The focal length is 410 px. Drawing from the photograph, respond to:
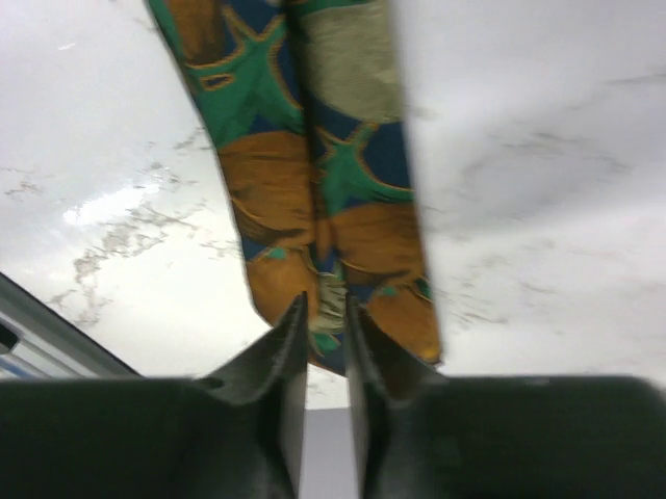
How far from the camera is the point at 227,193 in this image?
0.163 m

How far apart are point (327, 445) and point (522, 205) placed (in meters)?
0.289

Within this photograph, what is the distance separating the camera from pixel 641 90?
0.120 m

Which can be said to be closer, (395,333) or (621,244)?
(621,244)

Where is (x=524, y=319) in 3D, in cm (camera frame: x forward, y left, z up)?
(20.4, -9.8, -3.5)

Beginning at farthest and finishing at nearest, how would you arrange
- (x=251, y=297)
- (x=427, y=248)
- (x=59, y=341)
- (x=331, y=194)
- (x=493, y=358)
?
(x=59, y=341)
(x=493, y=358)
(x=251, y=297)
(x=427, y=248)
(x=331, y=194)

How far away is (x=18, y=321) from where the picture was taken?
0.261 meters

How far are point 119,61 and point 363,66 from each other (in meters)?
0.079

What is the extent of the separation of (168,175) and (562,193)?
5.96 inches

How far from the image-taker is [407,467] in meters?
0.045

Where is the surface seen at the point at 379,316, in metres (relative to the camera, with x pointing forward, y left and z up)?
(0.203, -0.024, -0.033)

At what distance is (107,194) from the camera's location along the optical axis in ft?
0.569

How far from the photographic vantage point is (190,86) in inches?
5.14

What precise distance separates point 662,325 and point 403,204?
0.150 m

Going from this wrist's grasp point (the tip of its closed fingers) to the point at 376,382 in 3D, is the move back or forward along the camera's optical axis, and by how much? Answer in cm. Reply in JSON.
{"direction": "back", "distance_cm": 7.6}

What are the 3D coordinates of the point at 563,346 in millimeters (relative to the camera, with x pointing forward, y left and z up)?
(217, -125, -52)

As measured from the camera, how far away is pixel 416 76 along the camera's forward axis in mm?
124

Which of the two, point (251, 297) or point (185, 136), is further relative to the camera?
point (251, 297)

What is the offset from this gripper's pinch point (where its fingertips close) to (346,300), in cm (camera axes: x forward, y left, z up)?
(-0.2, -0.7, 0.2)

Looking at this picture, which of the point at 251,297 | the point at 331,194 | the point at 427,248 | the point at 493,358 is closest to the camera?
the point at 331,194

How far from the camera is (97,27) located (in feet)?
0.406

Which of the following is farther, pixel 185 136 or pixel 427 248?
pixel 427 248

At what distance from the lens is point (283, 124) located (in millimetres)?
133

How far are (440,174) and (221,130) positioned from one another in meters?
0.079

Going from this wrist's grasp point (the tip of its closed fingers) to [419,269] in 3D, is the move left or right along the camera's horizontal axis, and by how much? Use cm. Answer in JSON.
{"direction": "right", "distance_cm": 4.1}

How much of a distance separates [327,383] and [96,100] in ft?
0.698

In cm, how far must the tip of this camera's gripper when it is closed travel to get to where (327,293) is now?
4.4
